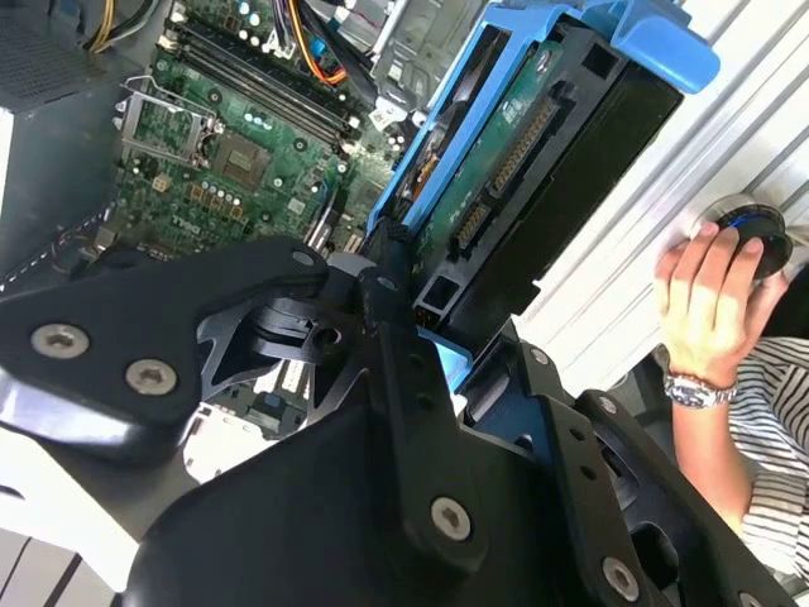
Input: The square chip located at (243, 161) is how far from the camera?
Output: I'd estimate 0.422 meters.
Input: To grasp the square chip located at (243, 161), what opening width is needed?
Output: 0.040 meters wide.
